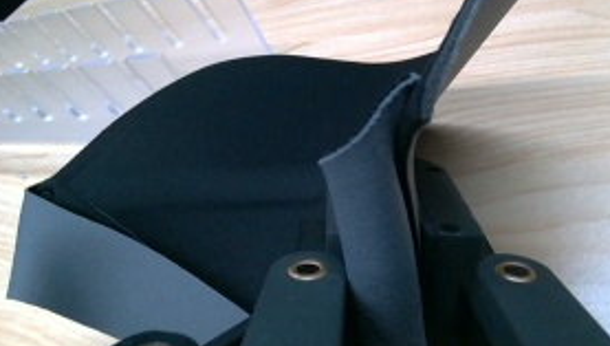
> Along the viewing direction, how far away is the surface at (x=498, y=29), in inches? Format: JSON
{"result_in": 9}
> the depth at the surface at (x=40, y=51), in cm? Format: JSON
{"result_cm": 38}
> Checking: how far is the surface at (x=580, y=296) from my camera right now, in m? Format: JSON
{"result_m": 0.14}
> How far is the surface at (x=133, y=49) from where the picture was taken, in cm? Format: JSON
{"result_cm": 33}
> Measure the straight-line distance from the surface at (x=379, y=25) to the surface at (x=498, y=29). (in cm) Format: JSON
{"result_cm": 7}
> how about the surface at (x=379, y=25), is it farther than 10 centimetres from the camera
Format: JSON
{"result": true}
